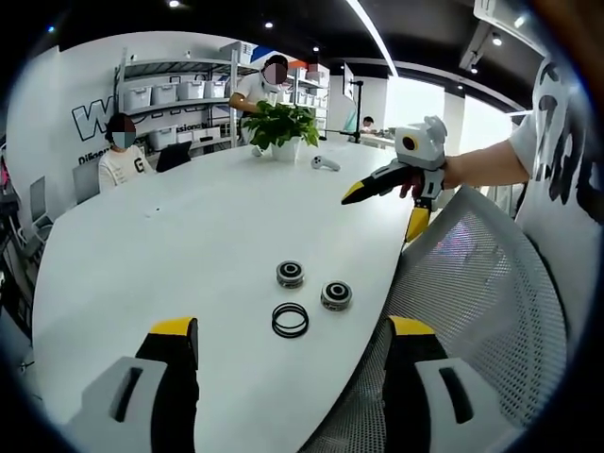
How far back from the lens is pixel x=242, y=296 (cm)? Return JSON.
Answer:
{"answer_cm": 26.1}
Give the depth of pixel x=251, y=125 relative to the camera. Use cm. Return JSON.
Answer:
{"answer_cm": 79.2}
Looking at this photo, what's the depth of pixel x=295, y=180 (cm)? Return JSON.
Answer:
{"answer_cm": 68.4}
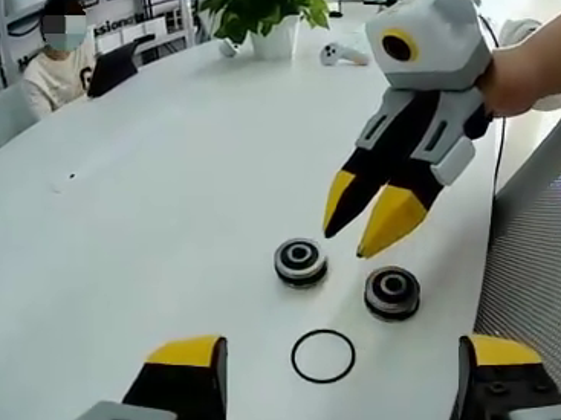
How far back from the lens is pixel x=311, y=200 (cm)? Return JSON.
Answer:
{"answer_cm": 34.3}
Give the depth of pixel x=92, y=187 relative to the camera. Use cm. Return JSON.
Answer:
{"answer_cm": 43.5}
Looking at this photo, what's the depth of pixel x=321, y=359 (cm)? Return JSON.
Answer:
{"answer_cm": 20.9}
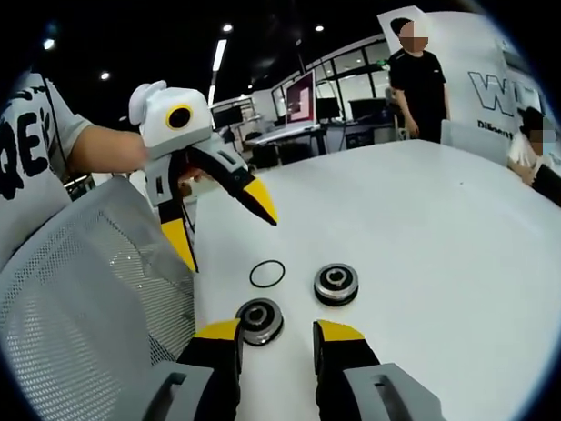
How far back from the lens is pixel x=408, y=329 (cm)? Return JSON.
Answer:
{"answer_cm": 11.1}
Give the depth of pixel x=243, y=235 relative to the camera. Use cm. Return JSON.
Answer:
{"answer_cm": 29.7}
Looking at this photo, what's the depth of pixel x=430, y=326 (cm)? Return JSON.
Answer:
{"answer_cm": 10.4}
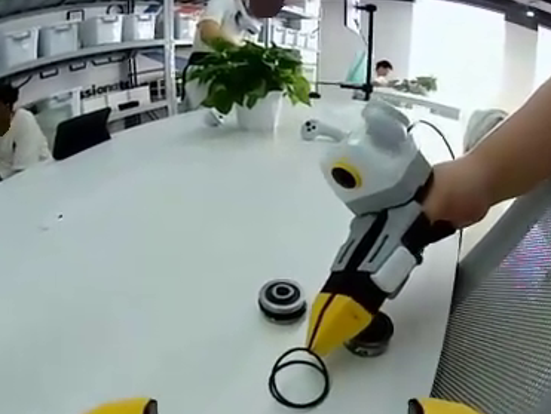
How far back from the lens is pixel x=235, y=103 (cm)? Return JSON.
Answer:
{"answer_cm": 87.7}
Give the depth of pixel x=388, y=315 relative to the camera. Use cm. Return JSON.
Answer:
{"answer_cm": 26.7}
Looking at this photo, what's the depth of pixel x=229, y=250 (cm)? Return JSON.
Answer:
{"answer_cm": 36.7}
